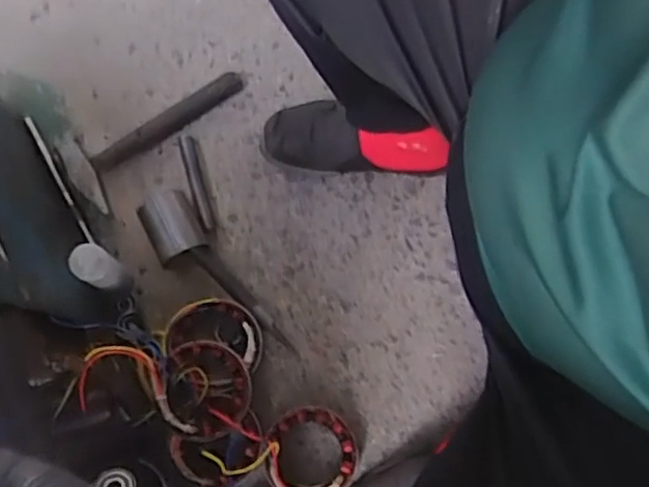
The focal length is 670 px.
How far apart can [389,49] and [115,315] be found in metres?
0.53

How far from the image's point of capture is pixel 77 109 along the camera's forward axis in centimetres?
96.8

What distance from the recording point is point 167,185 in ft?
3.10

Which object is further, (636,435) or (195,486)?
(195,486)

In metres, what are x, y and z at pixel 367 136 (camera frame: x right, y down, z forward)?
(0.053, -0.133, 0.828)

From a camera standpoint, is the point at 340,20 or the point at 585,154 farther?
the point at 340,20

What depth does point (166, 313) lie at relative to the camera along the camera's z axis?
92.2cm

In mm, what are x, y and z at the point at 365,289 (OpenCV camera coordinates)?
(56, 63, 914)

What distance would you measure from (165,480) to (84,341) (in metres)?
0.20

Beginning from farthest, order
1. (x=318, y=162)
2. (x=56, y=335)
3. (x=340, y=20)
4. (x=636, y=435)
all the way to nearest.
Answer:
(x=318, y=162) → (x=56, y=335) → (x=340, y=20) → (x=636, y=435)

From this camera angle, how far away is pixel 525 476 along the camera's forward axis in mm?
435

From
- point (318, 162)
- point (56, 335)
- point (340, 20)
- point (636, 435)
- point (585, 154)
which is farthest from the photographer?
point (318, 162)

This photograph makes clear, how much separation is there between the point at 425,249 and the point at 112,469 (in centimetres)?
48.4

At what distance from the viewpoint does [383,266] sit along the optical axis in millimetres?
920

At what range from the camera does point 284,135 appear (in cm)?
89.5

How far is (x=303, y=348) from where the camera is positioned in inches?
35.16

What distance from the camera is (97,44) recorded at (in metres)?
1.01

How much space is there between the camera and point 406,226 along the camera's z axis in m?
0.93

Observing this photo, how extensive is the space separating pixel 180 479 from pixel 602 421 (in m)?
0.56

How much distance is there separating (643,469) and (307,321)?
52.0 cm

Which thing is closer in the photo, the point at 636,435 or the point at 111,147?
the point at 636,435

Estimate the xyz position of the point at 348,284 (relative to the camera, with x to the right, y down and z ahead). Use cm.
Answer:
(3.3, 5.6, 91.3)

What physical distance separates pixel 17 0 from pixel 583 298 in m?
0.99
